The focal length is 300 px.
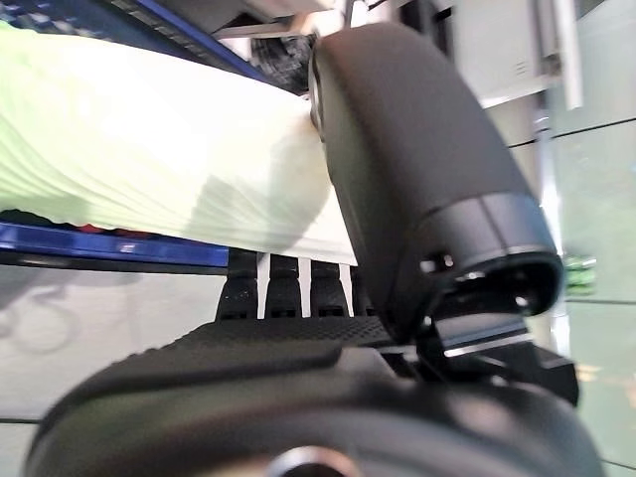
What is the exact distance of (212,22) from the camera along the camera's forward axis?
0.439 metres

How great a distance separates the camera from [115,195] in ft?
0.390

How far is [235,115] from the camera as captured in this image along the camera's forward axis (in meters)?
0.118

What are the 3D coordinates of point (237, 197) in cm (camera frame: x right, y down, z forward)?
(-3.1, -1.4, 12.2)

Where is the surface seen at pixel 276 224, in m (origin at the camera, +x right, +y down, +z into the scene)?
(-0.016, -0.003, 0.123)

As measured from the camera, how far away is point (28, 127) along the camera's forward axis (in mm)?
104

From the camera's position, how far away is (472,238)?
0.047m

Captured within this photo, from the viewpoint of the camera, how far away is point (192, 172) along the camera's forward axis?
120 millimetres

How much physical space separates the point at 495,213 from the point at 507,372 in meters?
0.028

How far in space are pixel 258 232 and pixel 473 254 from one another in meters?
0.092

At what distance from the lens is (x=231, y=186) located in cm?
12.1

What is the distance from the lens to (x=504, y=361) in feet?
0.170

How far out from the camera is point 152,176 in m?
0.118

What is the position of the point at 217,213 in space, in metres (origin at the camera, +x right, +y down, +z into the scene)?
(-0.040, -0.008, 0.124)
